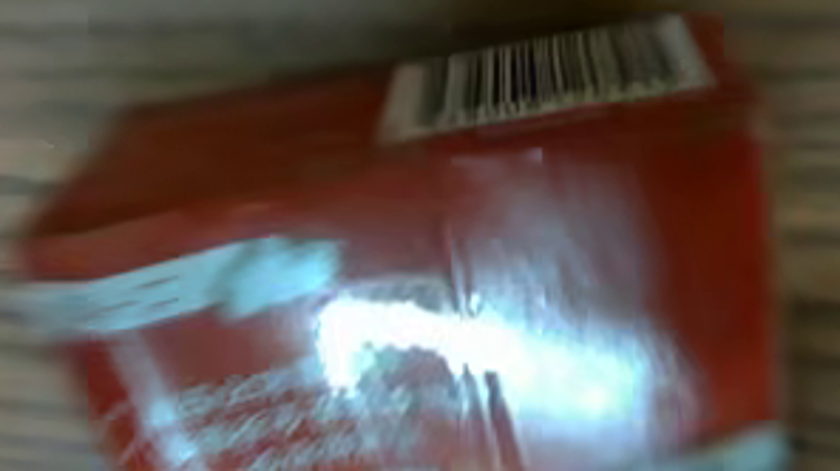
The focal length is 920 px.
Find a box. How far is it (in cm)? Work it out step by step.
Position in the image: (398, 293)
Endpoints: (92, 412), (777, 359)
Size in pixels = sqrt((777 - 92)^2 + (412 - 359)^2) = 687 px
Actual size ≈ 6.8 cm
Distance = focal length * actual size / size in pixels = 920 * 6.8 / 687 = 9.1 cm
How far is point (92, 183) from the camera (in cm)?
9.7
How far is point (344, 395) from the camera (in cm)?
9.1
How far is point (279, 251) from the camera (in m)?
0.09
